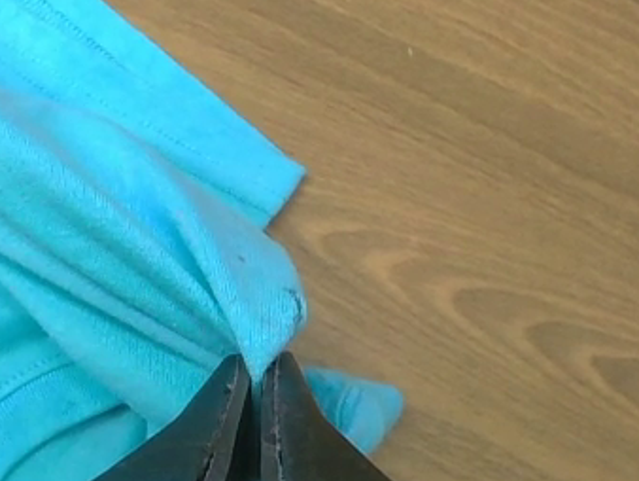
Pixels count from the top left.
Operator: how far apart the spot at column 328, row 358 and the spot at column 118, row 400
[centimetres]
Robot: 6.1 centimetres.
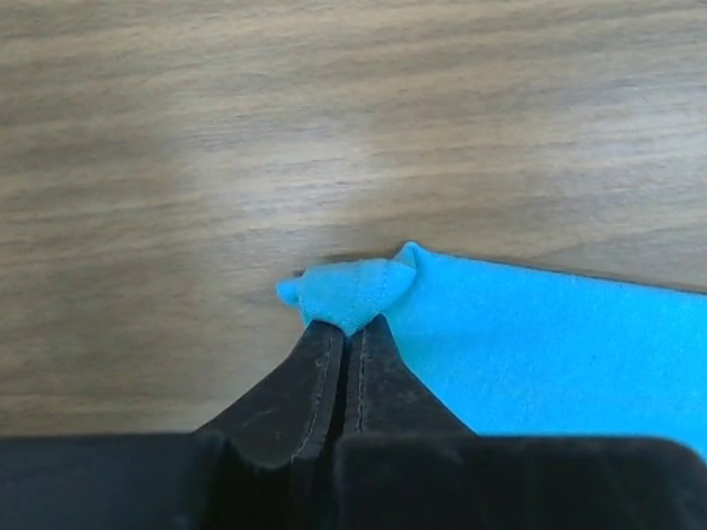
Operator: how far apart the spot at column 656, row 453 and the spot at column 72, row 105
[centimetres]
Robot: 15.5 centimetres.
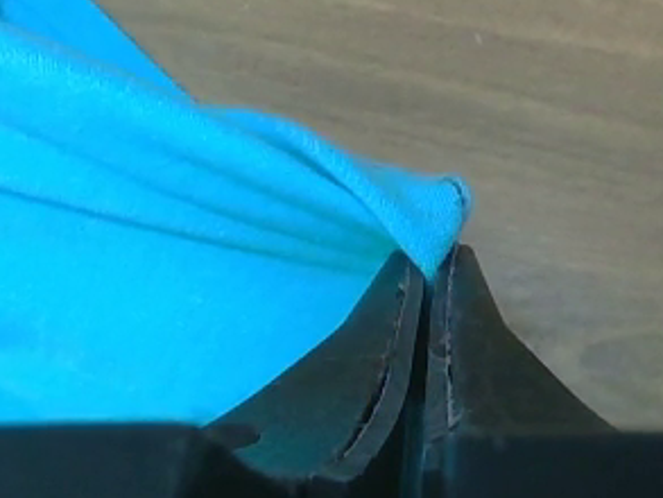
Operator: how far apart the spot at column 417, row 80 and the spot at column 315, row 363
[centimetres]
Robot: 14.4 centimetres.
